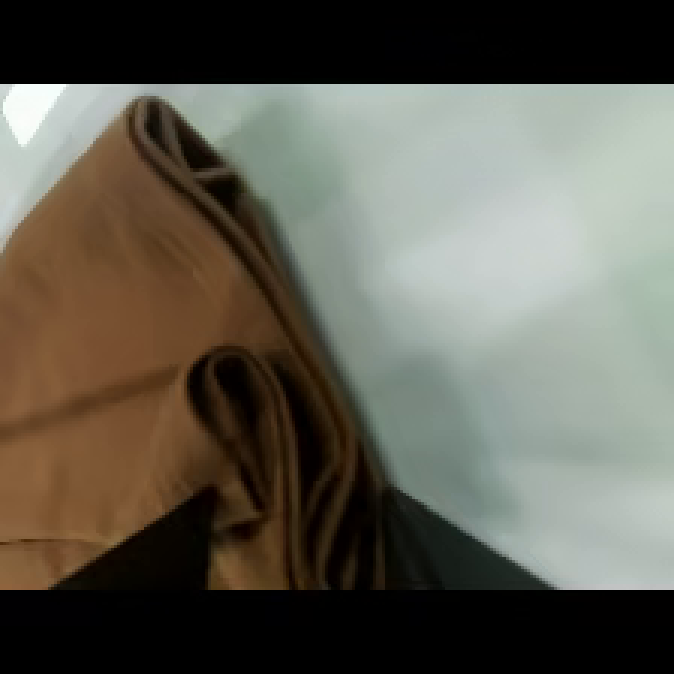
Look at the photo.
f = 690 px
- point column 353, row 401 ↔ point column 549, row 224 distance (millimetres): 69
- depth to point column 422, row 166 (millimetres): 146
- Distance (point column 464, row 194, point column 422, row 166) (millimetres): 11
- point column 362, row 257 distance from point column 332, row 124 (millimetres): 30
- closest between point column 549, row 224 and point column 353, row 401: point column 549, row 224
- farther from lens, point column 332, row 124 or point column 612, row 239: point column 332, row 124
